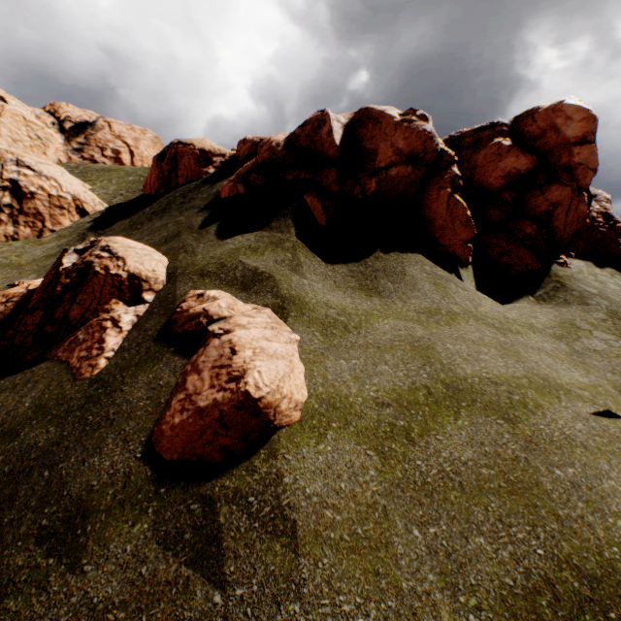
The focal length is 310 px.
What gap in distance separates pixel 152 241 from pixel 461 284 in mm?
12688

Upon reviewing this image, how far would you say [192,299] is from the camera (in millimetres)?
8336

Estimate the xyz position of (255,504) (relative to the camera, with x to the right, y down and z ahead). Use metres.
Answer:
(-0.83, 2.92, 4.68)

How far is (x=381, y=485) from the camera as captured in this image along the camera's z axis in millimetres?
5238

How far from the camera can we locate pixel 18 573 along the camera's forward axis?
4.62m

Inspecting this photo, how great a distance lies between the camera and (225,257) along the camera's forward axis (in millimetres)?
10281

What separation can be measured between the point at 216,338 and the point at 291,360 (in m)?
1.80

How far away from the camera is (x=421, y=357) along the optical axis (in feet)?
25.0

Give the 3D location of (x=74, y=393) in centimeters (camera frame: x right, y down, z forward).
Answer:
(-559, 196, 735)

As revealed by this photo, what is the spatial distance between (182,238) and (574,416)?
13029 millimetres

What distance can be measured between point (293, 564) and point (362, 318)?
591cm

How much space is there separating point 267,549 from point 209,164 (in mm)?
20939

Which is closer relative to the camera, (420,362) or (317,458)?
(317,458)

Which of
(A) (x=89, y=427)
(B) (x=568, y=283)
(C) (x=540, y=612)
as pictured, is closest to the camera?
(C) (x=540, y=612)

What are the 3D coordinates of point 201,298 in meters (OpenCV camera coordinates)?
(-2.93, -0.33, 8.34)

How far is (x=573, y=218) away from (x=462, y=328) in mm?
14469

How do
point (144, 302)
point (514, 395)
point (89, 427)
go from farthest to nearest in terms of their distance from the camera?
point (144, 302) > point (514, 395) > point (89, 427)

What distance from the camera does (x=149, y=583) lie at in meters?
4.21

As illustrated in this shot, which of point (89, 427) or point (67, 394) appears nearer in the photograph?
point (89, 427)

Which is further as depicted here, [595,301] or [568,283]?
[568,283]

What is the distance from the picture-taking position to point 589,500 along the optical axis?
5.38 meters

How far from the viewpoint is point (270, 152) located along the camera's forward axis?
44.0ft

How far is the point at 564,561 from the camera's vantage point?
15.5 feet
